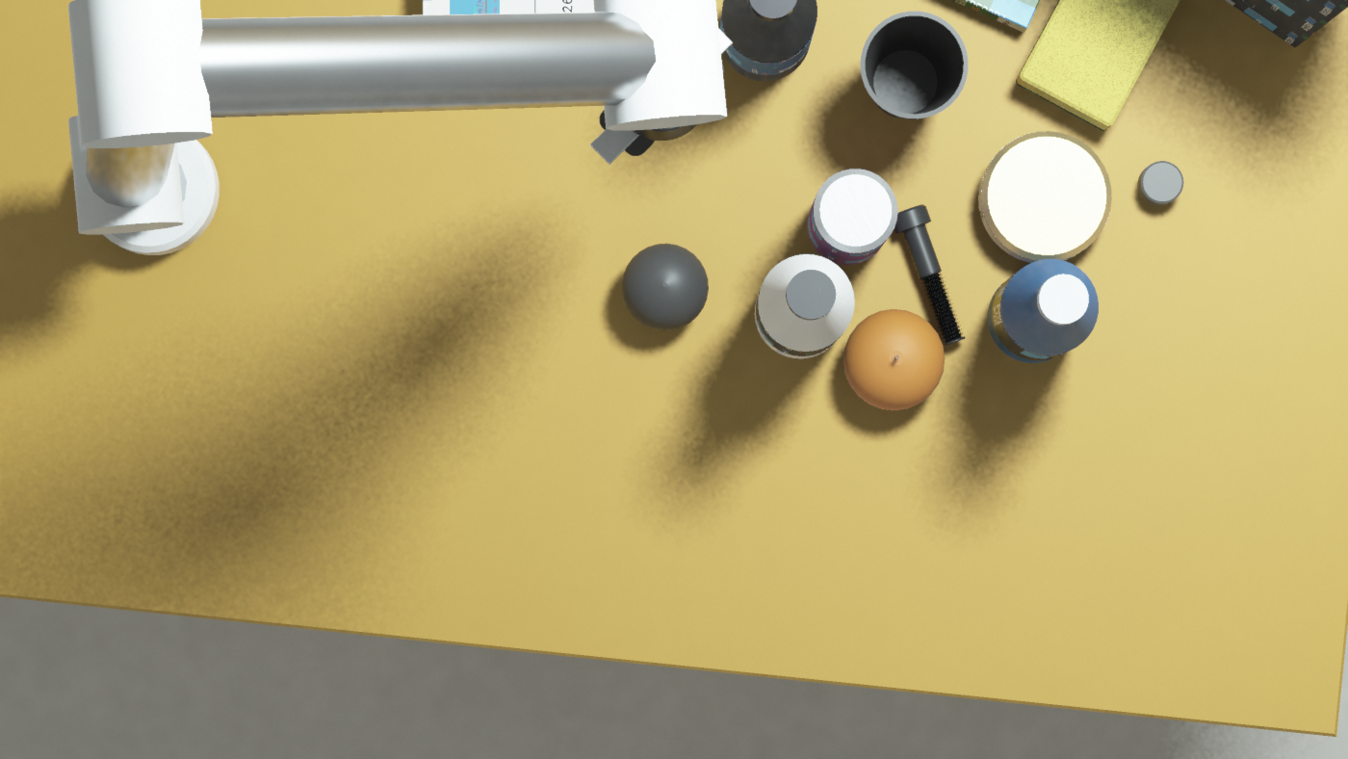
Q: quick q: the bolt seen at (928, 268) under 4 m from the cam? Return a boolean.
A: True
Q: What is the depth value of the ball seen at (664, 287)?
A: About 2.9 m.
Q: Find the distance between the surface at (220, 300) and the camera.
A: About 2.9 m.
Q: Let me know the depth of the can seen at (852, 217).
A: About 2.8 m.
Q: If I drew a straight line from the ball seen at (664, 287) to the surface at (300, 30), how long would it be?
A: About 0.6 m.
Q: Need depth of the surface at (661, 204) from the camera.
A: About 2.9 m.
